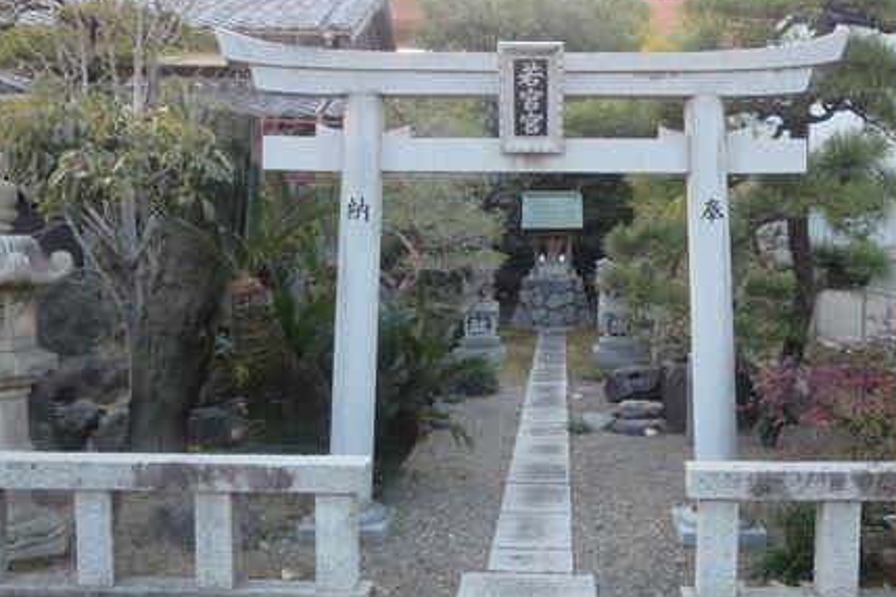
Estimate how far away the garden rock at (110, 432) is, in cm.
792.2
